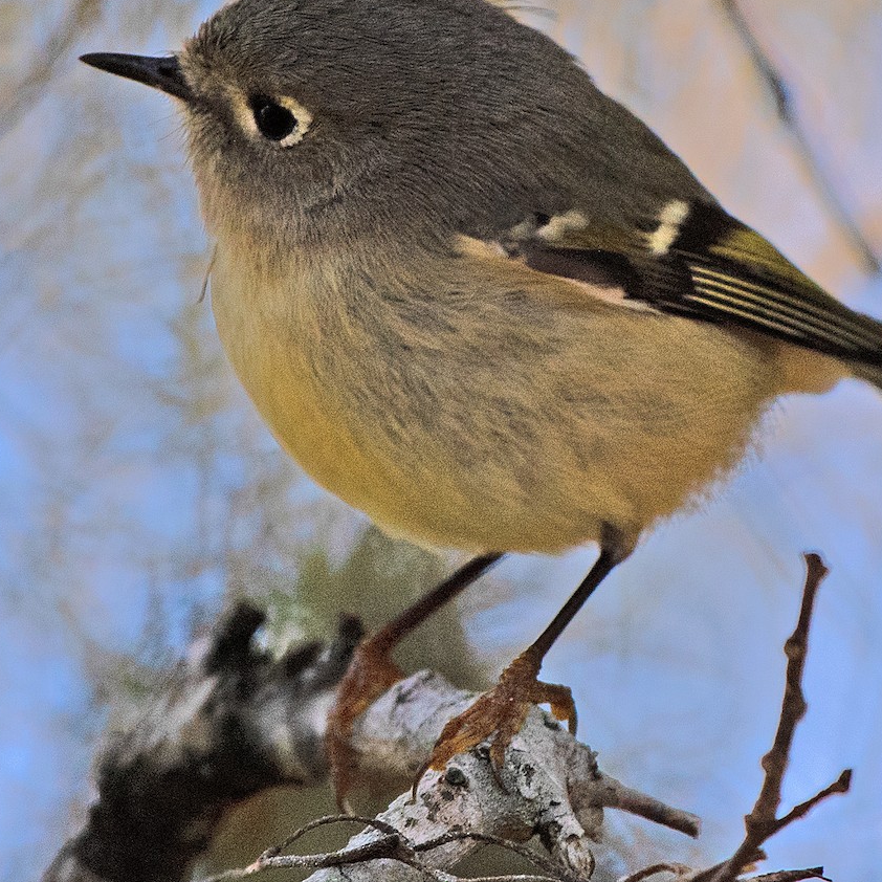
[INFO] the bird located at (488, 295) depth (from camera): 7 inches
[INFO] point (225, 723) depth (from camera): 8 inches
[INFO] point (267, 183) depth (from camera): 7 inches
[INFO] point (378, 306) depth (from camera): 7 inches
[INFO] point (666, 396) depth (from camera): 7 inches
